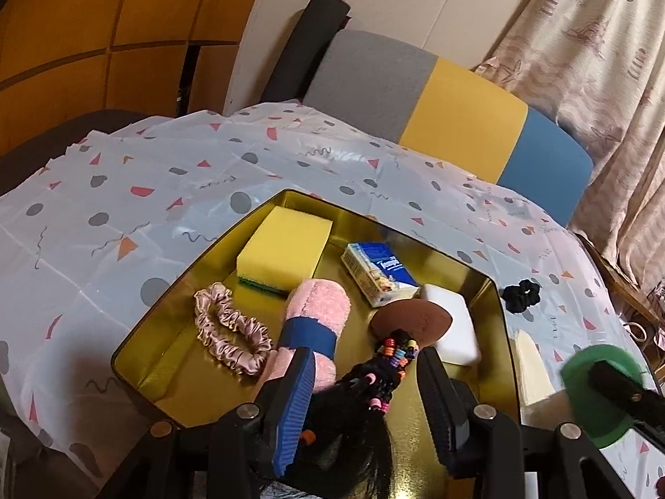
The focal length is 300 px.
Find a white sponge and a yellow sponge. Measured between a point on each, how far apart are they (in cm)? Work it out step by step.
White sponge: at (457, 348), depth ≈ 27.5 cm
Yellow sponge: at (281, 256), depth ≈ 26.9 cm
Difference in the image plane ≈ 18.9 cm
Depth difference = 27.5 − 26.9 = 0.6 cm
Total distance = √(difference in the image plane² + depth difference²) = √(18.9² + 0.6²) = 18.9 cm
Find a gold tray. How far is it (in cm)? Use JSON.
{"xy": [162, 359], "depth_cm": 17.9}
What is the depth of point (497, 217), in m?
0.751
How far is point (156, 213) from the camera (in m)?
0.287
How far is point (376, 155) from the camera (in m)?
0.634
